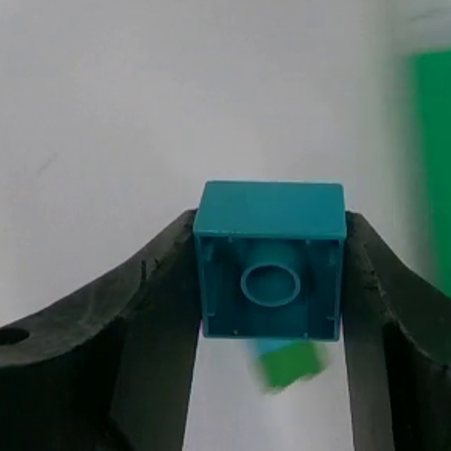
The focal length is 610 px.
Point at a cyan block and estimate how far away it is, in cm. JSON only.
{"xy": [269, 237], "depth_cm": 12.1}
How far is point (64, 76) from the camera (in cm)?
26.6
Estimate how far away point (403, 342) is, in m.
0.071
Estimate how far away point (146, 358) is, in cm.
8.9
